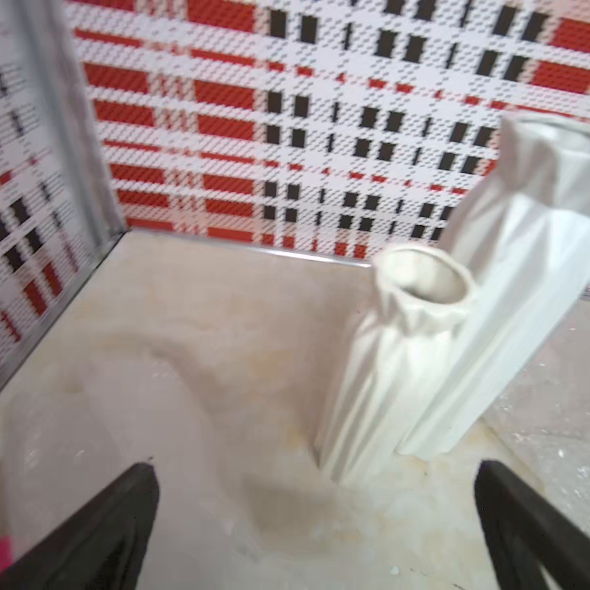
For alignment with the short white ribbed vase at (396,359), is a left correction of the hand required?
No
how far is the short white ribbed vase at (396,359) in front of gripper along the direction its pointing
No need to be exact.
Approx. 7 cm
